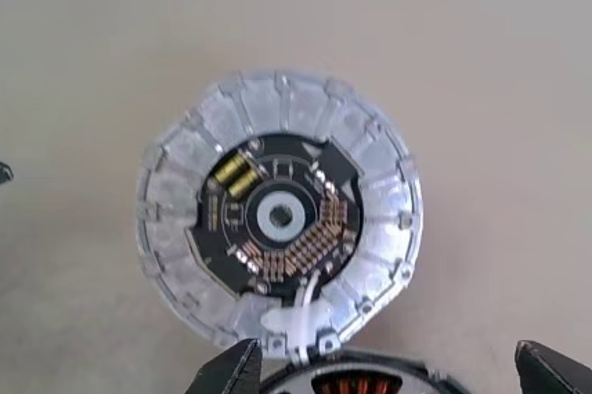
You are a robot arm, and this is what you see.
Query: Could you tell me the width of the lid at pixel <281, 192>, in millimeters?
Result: Maybe 84 mm.
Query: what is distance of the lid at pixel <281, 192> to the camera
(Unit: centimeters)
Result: It's about 16.2 cm away.
